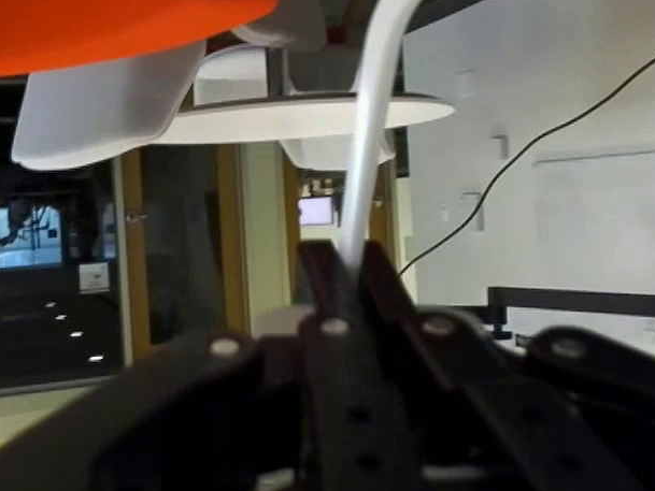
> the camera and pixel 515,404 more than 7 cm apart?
Yes
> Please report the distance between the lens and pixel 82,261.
493 cm
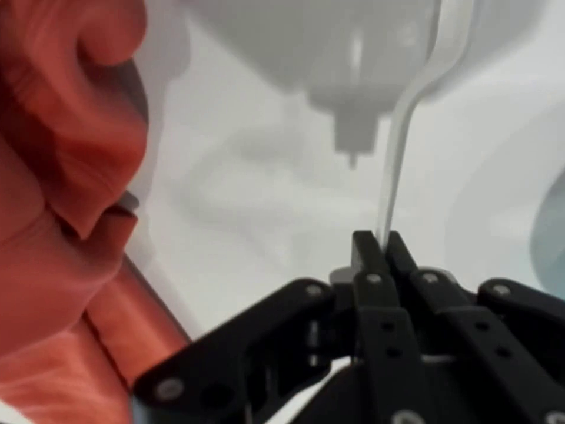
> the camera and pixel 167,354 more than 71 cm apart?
No
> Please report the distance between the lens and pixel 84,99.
16 cm
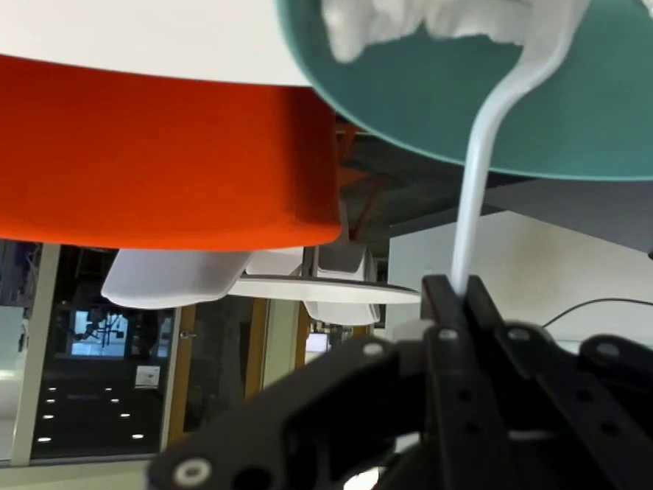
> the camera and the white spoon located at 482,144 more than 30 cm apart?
No
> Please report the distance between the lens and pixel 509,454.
8 cm
